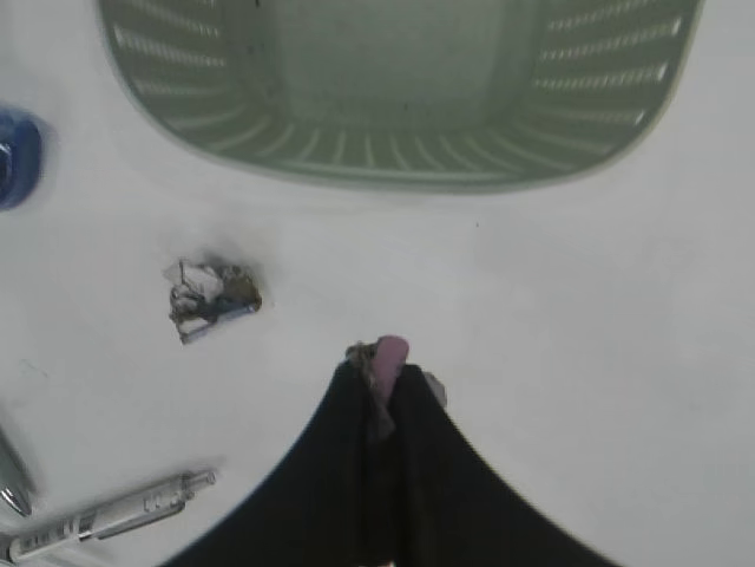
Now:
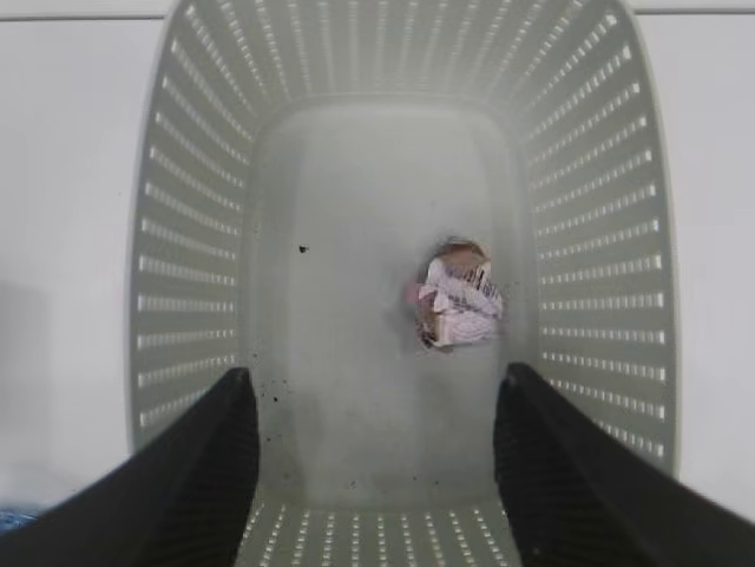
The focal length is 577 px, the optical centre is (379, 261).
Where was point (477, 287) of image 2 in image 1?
out of view
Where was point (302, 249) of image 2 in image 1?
out of view
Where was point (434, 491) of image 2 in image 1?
[426, 119]
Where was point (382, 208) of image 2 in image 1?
out of view
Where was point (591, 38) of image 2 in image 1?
out of view
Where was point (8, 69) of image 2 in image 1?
out of view
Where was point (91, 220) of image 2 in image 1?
out of view
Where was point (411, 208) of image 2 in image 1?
out of view
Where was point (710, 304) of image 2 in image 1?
out of view
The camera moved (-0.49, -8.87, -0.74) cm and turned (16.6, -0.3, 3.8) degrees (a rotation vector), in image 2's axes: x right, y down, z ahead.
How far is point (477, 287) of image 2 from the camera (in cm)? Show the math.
In image 1: out of view, so can't triangulate
Depth by eye ≈ 23.6 cm
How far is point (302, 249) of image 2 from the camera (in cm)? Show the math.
In image 1: out of view, so can't triangulate
Depth by eye ≈ 25.6 cm
